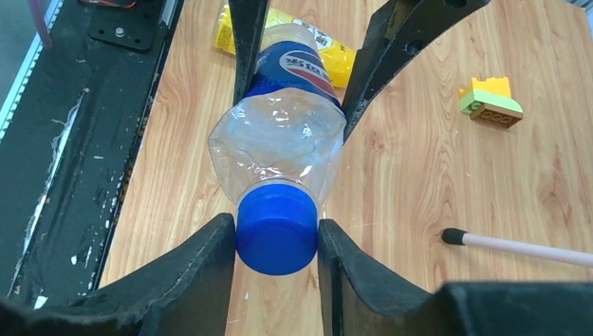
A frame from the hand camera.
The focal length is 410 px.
How much distance separates the camera from point <122, 136>?
Answer:
42.9 centimeters
How much distance separates the camera from point <369, 181>?
Answer:
49.6 centimeters
How much distance separates the camera from point <308, 15>?
Answer:
57.6 centimeters
How much distance separates the camera from point <295, 174>?
Answer:
16.9 centimeters
How much distance separates the camera from point <491, 123>?
Answer:
59.5 centimeters
How much distance separates the camera from point <385, 248>?
Answer:
46.7 centimeters
